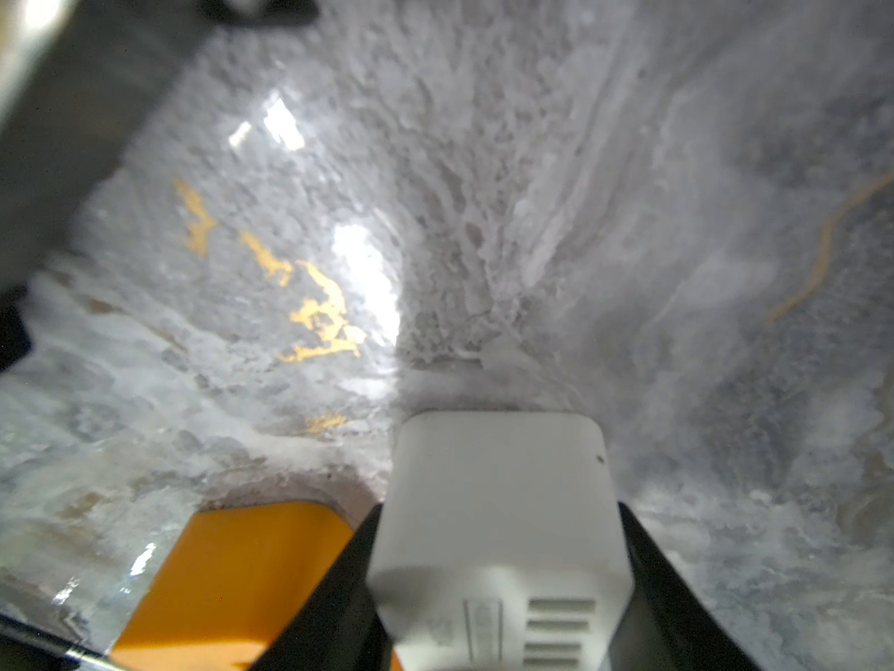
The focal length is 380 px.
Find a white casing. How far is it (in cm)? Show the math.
Location: (499, 574)
Edge pixels: (375, 541), (624, 541)
Apparent size = 624 − 375 = 249 px
Physical size ≈ 4.5 cm
Depth = focal length × physical size ÷ apparent size = 380 × 4.5 ÷ 249 = 6.9 cm
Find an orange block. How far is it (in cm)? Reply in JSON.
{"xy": [249, 560], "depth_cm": 9.6}
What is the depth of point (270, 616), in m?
0.088
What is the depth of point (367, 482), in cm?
9.9
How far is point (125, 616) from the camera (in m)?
0.161
